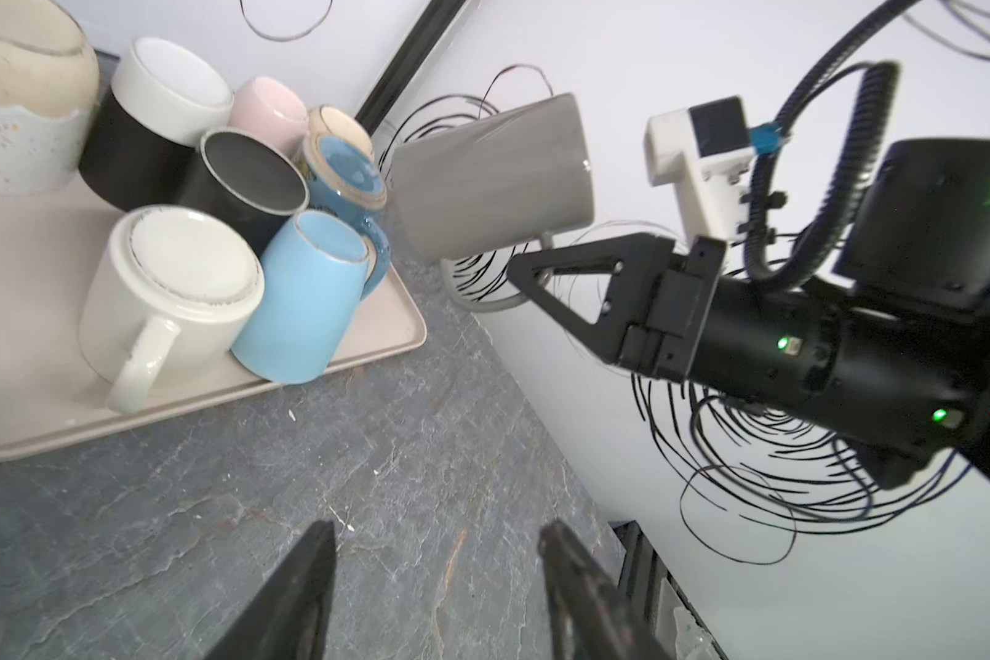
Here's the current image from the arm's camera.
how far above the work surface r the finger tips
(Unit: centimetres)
20.4 centimeters
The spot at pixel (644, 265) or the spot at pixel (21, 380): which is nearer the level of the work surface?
the spot at pixel (21, 380)
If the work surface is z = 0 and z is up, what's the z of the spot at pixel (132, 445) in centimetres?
0.0 centimeters
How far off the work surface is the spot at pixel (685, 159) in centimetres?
29.8 centimeters
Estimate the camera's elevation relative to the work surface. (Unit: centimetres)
28.1 centimeters
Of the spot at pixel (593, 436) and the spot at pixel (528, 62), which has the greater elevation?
the spot at pixel (528, 62)
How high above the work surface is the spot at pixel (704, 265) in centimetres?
27.4 centimeters
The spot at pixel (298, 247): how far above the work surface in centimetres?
10.5 centimeters
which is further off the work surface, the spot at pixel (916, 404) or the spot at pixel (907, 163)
the spot at pixel (907, 163)
